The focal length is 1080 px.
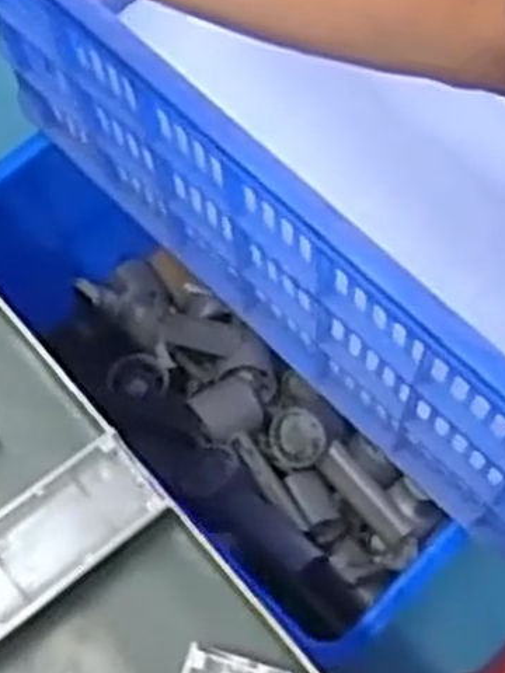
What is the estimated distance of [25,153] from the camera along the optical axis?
89.8cm

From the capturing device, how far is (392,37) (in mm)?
434

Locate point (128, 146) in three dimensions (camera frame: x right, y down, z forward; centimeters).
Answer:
(-8.5, -13.2, 75.3)

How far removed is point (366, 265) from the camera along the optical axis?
56.9 cm

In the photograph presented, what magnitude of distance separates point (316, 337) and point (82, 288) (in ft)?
1.059

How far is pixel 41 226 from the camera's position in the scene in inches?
38.06

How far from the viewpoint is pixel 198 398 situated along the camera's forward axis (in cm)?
96.1

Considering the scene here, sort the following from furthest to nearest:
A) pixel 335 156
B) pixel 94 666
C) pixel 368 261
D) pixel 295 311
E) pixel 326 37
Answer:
pixel 335 156 → pixel 295 311 → pixel 368 261 → pixel 326 37 → pixel 94 666

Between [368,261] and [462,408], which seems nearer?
[368,261]

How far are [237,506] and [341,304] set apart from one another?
0.897 ft

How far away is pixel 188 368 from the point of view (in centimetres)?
102.5

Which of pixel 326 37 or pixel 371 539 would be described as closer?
pixel 326 37

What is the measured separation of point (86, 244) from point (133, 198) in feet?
0.717

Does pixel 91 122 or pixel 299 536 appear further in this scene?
pixel 299 536

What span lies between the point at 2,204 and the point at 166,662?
0.590 m

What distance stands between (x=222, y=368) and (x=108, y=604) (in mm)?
574

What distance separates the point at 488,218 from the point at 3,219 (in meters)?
0.402

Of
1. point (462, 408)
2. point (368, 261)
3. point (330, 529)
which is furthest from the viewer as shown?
point (330, 529)

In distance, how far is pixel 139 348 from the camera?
102.0 centimetres

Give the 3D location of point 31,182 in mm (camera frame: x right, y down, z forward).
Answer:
(-186, -132, 933)

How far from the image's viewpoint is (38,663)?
399mm

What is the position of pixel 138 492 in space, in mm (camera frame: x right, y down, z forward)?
(-39, 54, 391)

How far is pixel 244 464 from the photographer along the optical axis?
0.931 metres
